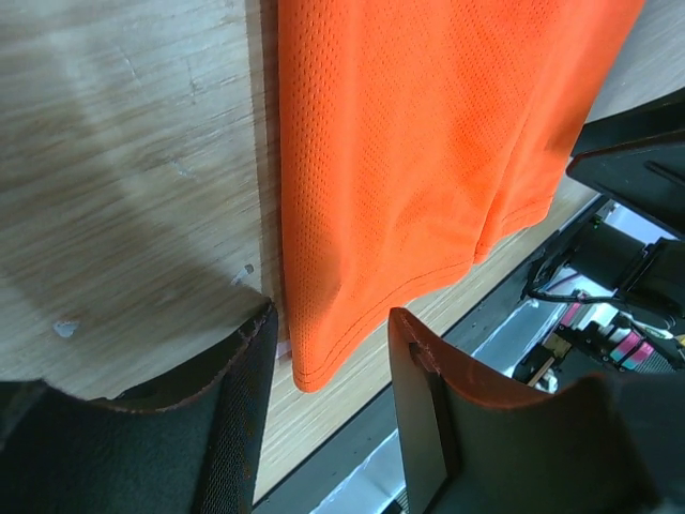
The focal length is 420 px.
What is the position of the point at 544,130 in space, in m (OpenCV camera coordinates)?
(0.105, -0.068, 0.219)

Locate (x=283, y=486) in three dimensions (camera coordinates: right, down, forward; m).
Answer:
(-0.039, 0.148, 0.272)

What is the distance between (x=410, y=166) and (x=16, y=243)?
0.382ft

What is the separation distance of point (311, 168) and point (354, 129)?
0.018 metres

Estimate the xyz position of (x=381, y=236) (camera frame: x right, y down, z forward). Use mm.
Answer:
(14, -9, 159)

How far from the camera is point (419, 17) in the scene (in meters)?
0.112

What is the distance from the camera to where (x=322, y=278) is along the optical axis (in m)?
0.140

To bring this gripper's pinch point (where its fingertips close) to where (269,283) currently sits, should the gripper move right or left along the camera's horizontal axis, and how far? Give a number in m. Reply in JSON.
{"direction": "left", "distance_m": 0.021}

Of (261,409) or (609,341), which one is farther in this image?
(609,341)

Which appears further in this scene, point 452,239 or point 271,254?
point 452,239

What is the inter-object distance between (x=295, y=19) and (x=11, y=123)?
0.055 meters

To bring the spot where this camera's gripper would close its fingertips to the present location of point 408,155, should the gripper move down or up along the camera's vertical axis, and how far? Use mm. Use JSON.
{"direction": "up", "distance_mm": 54}

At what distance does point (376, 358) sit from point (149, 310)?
0.174 metres

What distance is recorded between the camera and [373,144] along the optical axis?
127 mm

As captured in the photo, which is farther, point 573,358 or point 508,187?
point 573,358

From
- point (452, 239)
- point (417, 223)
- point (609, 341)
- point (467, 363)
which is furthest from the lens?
point (609, 341)

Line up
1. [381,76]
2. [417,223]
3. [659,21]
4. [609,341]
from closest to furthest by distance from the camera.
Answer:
[381,76] → [417,223] → [659,21] → [609,341]

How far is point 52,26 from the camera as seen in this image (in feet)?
0.209

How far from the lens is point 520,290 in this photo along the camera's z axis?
17.67 inches

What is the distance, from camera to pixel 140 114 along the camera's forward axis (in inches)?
3.15

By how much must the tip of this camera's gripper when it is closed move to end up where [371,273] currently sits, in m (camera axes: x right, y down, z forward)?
(0.015, -0.012, 0.021)

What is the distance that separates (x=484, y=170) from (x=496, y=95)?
3.5 cm

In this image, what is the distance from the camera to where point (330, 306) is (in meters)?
0.153

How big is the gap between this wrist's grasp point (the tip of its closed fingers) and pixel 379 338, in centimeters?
10.2

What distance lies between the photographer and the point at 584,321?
1385 millimetres

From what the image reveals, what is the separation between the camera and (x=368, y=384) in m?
0.283

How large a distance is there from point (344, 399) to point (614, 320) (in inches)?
54.55
